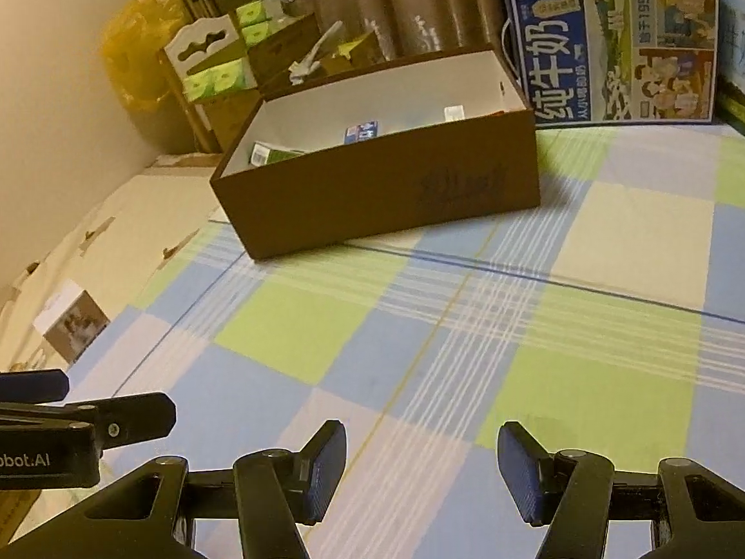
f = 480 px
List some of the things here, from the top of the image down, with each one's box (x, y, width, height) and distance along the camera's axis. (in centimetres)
1. brown cardboard box: [320, 30, 65, 45], 121.8 cm
2. brown cardboard box: [211, 48, 329, 211], 43.7 cm

